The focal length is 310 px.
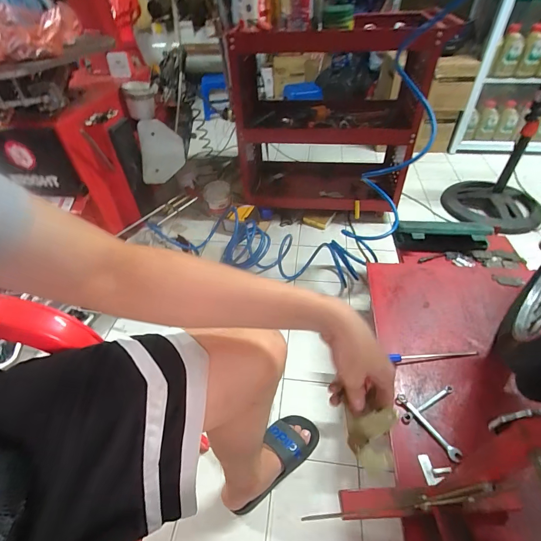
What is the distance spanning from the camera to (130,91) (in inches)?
47.97

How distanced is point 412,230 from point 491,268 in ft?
0.776

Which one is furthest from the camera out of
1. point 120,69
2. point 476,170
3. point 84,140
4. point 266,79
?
point 266,79

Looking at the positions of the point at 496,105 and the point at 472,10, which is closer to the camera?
the point at 472,10

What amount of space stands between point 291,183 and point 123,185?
74.4 centimetres

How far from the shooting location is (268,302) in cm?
32.6

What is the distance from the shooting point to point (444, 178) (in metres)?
1.493

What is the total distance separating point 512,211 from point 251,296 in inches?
53.83

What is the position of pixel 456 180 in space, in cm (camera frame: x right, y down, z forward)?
(87.4, -42.3, 148.1)

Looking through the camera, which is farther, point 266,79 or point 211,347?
point 266,79

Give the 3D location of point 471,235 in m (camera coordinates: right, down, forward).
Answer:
(0.579, -0.101, 0.908)

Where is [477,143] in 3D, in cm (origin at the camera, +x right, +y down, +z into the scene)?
(102.7, -63.1, 156.5)

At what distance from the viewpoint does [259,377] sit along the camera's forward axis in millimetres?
388

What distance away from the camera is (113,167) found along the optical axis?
117.2 centimetres

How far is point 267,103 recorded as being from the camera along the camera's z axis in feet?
4.422

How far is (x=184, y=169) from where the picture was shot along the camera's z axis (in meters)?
1.555

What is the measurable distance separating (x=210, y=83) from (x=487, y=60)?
5.281 feet

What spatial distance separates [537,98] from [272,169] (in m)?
1.019

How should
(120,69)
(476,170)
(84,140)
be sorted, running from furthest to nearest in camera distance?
1. (476,170)
2. (120,69)
3. (84,140)

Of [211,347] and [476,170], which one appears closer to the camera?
[211,347]

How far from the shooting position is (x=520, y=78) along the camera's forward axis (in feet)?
4.419

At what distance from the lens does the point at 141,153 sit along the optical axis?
4.060 feet

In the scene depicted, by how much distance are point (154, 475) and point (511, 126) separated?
191.9cm
